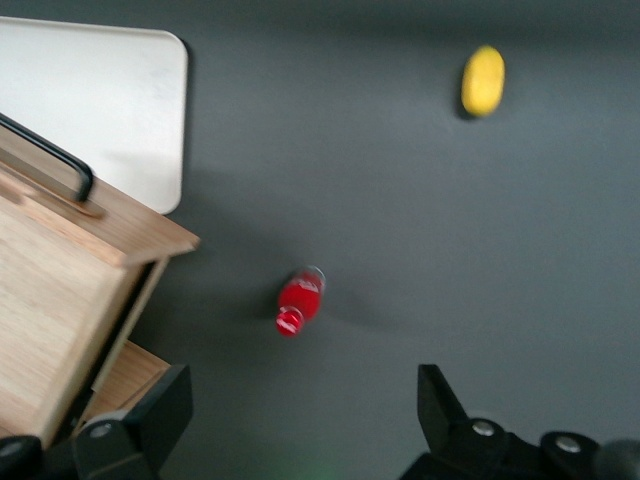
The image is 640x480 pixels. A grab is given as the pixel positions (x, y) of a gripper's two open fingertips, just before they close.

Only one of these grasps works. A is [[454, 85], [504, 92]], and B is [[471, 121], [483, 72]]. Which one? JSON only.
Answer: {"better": "A", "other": "finger_hits_object"}

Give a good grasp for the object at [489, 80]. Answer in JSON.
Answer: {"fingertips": [[455, 81], [505, 84]]}

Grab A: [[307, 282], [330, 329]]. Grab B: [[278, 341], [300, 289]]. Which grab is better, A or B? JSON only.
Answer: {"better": "B", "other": "misses"}

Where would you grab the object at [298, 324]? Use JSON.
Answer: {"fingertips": [[261, 316], [322, 307]]}

